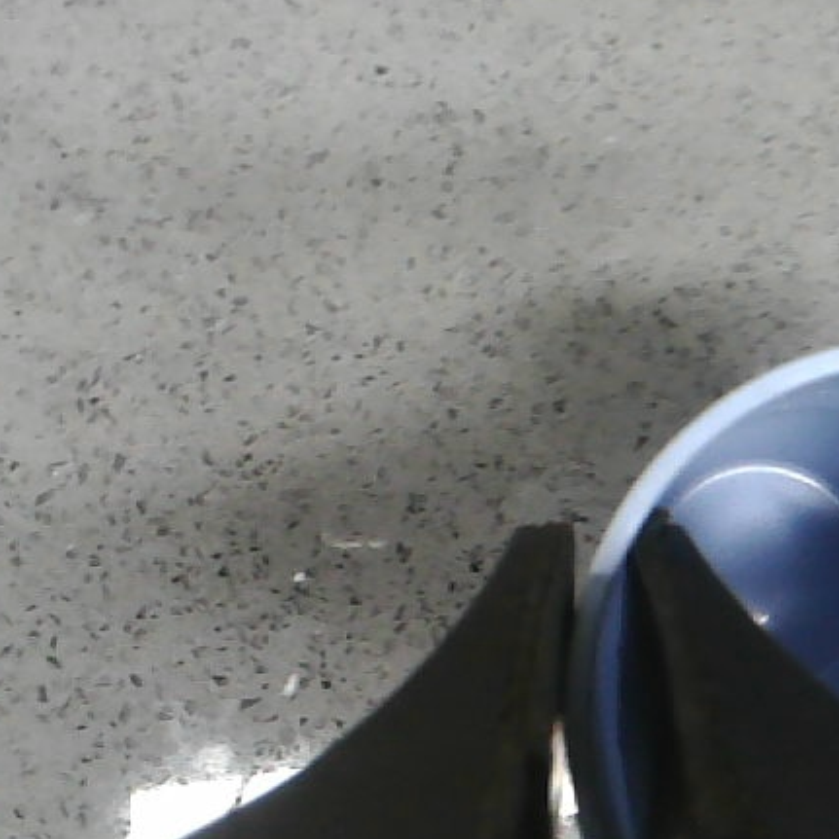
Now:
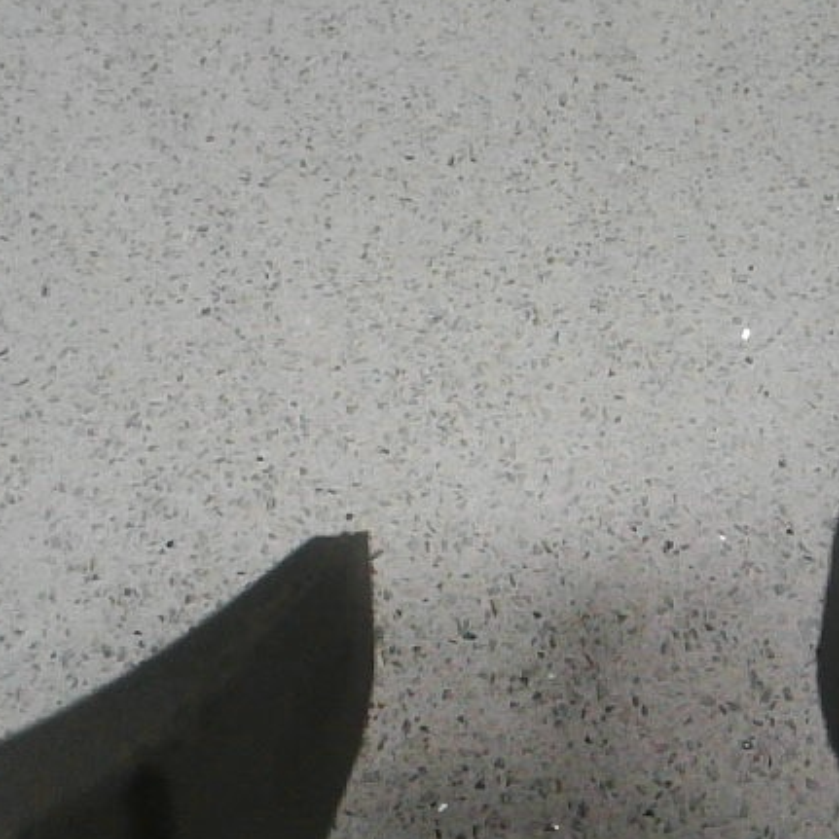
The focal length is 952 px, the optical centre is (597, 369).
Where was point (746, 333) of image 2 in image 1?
out of view
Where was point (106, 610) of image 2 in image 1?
out of view
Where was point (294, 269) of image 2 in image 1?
out of view
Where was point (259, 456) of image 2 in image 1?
out of view
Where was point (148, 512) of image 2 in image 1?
out of view
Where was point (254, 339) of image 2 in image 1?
out of view
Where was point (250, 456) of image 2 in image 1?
out of view
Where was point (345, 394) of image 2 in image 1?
out of view
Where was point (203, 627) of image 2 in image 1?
on the gripper
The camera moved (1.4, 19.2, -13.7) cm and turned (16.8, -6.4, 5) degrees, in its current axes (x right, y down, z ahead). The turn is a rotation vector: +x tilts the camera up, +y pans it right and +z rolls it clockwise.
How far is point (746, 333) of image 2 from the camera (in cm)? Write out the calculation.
Same point in image 1: out of view, so can't triangulate
Estimated depth: about 28.6 cm
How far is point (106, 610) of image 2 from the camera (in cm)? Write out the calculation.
Same point in image 1: out of view, so can't triangulate
Estimated depth: about 24.5 cm
